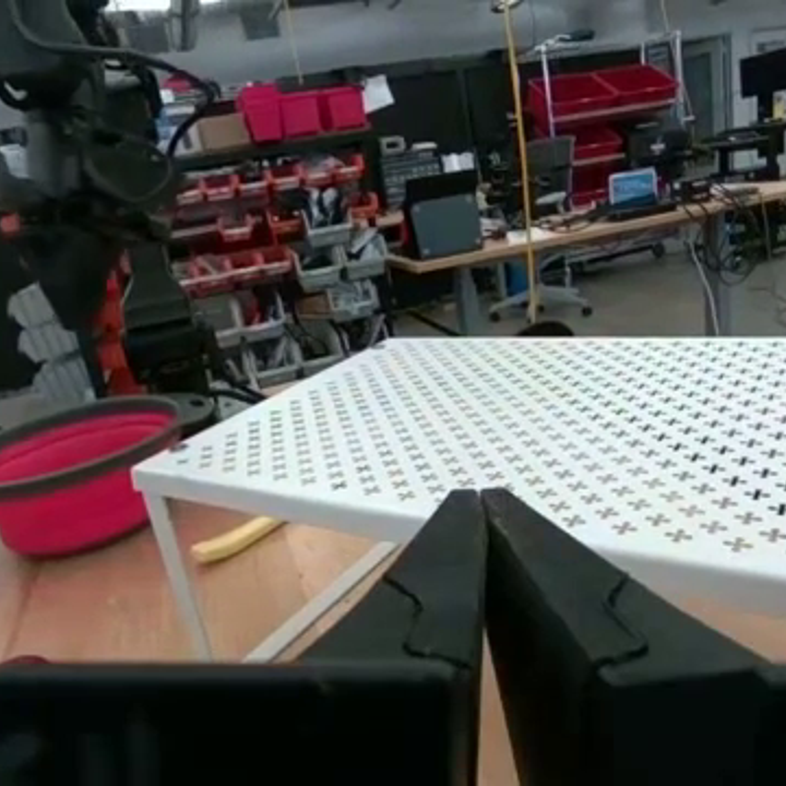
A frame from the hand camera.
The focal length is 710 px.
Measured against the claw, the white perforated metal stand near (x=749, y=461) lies right.
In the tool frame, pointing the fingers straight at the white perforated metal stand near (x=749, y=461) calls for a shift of 4.2 inches right and 2.0 inches down.
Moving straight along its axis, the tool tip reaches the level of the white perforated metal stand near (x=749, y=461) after 4.9 inches.
